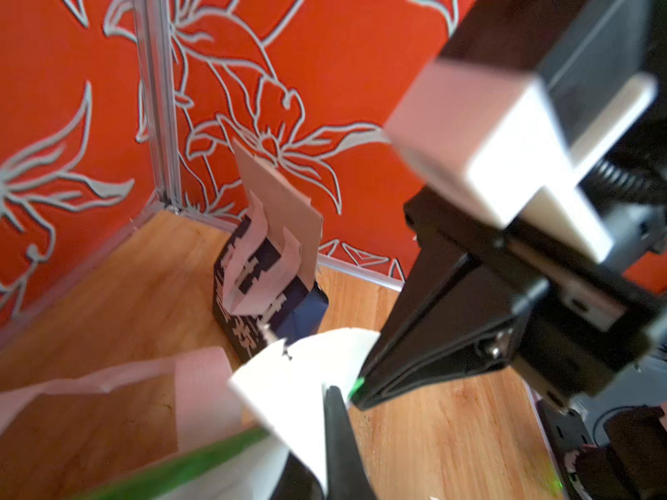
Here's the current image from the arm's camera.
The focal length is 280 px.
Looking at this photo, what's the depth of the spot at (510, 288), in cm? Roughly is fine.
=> Depth: 11 cm.
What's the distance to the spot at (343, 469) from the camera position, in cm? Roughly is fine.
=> Roughly 6 cm from the viewpoint.
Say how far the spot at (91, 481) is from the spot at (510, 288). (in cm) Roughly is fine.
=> The distance is about 38 cm.
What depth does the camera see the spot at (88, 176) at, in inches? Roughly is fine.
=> I'd say 16 in.
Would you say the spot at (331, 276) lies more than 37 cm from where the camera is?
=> yes
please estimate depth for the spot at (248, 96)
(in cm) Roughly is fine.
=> About 46 cm.
